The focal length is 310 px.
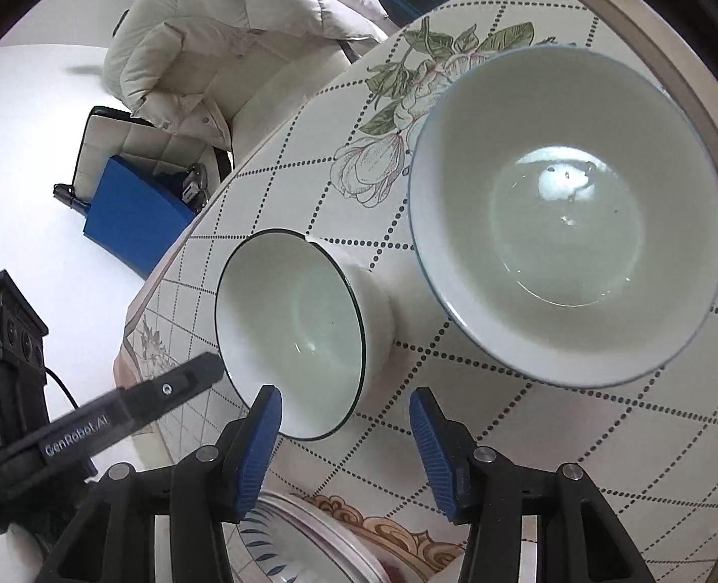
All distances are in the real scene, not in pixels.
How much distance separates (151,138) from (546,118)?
97.4 cm

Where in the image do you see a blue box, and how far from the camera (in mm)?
[134,218], 754 mm

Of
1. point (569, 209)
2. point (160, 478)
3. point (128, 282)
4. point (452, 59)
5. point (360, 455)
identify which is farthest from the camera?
point (128, 282)

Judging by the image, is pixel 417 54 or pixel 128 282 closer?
pixel 417 54

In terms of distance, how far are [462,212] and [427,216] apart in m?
0.02

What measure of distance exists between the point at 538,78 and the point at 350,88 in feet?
0.46

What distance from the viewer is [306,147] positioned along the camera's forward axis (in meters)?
0.21

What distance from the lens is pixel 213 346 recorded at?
302mm

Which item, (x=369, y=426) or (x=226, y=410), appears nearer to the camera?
(x=369, y=426)

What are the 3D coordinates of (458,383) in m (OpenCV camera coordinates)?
(0.056, 0.050, 0.163)

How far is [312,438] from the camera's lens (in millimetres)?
145

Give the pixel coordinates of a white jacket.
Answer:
[225,51]

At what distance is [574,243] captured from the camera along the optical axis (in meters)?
0.12

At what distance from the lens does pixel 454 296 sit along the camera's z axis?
0.10 m

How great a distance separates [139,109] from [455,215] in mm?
762

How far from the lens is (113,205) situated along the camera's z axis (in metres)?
0.71

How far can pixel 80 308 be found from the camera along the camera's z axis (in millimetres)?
673

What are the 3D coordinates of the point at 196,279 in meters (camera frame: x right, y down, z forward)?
(-0.177, -0.016, 0.310)

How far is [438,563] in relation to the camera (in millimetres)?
171
